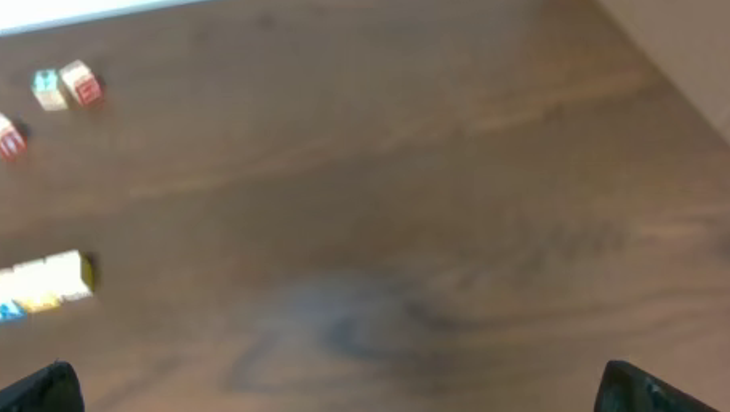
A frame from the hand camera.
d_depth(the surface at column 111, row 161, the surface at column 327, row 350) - 112 mm
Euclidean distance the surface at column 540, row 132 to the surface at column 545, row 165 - 49 mm
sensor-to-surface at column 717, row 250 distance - 519 mm
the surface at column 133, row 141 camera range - 576 mm
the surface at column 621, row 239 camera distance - 522 mm
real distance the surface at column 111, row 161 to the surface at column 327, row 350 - 325 mm
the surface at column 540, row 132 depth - 601 mm
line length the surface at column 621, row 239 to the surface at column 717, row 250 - 90 mm
